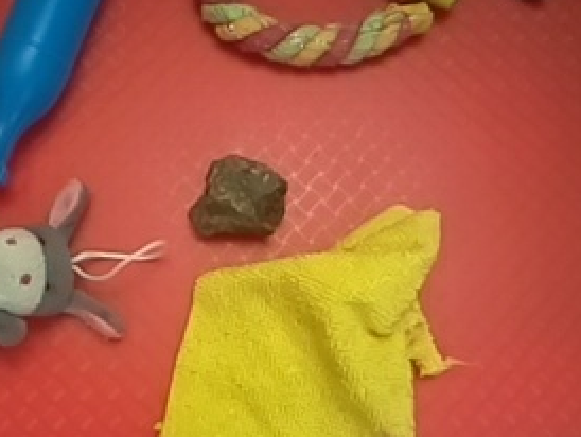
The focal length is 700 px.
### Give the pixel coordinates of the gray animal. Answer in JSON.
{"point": [9, 281]}

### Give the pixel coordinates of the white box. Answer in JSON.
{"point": null}

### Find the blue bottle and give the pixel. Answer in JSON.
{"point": [39, 54]}

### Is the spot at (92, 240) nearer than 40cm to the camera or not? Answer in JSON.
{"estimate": true}

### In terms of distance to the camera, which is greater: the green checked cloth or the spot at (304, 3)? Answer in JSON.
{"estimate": null}

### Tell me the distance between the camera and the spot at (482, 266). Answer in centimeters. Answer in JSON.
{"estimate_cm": 28.9}

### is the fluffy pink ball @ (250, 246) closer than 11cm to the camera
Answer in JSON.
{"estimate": null}

